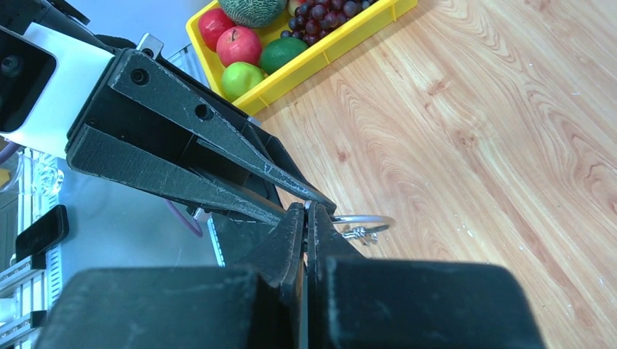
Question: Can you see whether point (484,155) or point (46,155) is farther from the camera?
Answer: point (46,155)

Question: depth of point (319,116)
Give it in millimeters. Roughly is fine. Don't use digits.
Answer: five hundred six millimetres

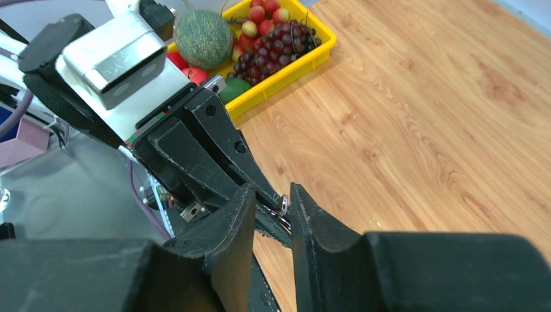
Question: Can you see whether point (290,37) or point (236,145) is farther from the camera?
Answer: point (290,37)

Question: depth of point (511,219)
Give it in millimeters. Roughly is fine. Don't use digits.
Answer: four hundred thirty-seven millimetres

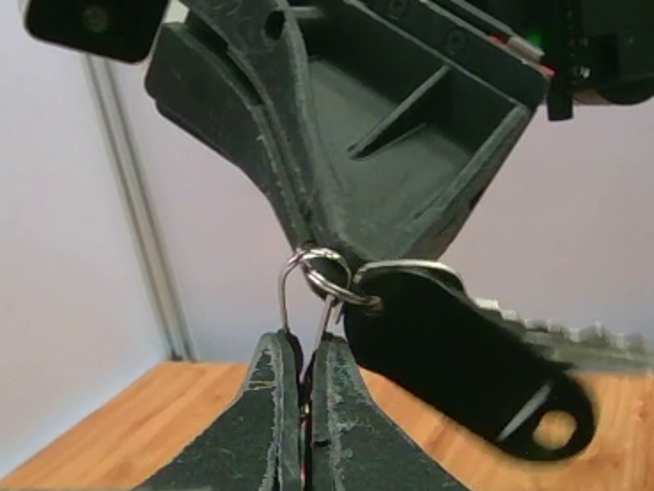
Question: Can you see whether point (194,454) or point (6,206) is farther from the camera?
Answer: point (6,206)

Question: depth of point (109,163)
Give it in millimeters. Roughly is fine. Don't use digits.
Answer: one thousand nine millimetres

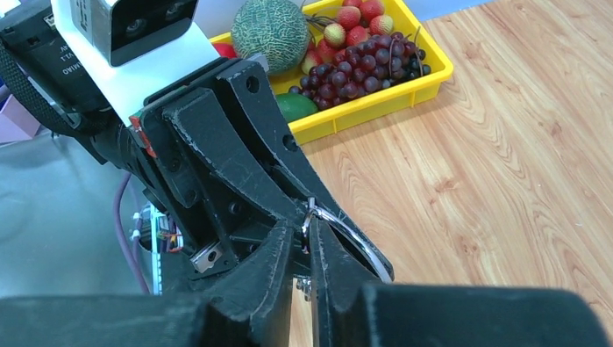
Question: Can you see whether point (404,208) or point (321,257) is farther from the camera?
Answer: point (404,208)

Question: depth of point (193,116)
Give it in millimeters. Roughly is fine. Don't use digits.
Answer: one hundred fifty-five millimetres

